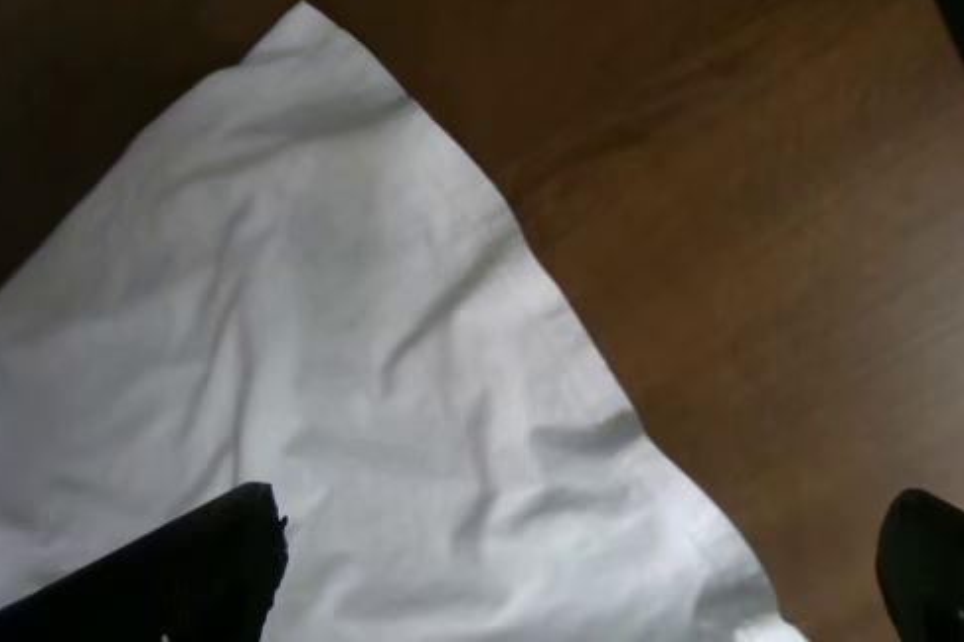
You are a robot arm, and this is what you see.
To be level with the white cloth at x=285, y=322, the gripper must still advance 221 mm.
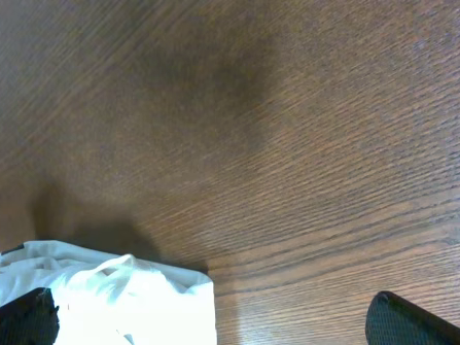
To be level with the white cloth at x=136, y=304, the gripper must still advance 109 mm.
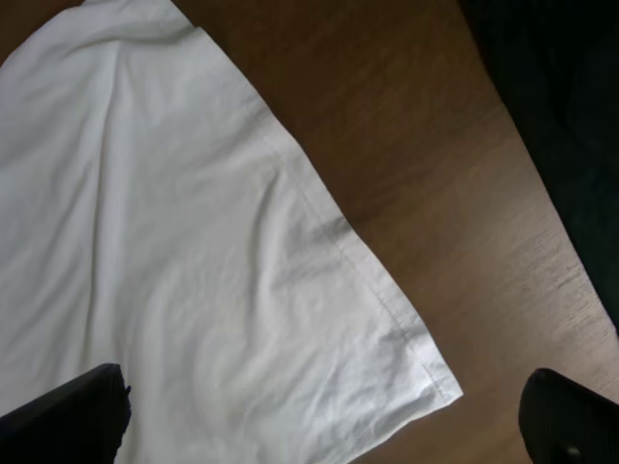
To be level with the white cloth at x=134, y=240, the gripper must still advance 251 mm.
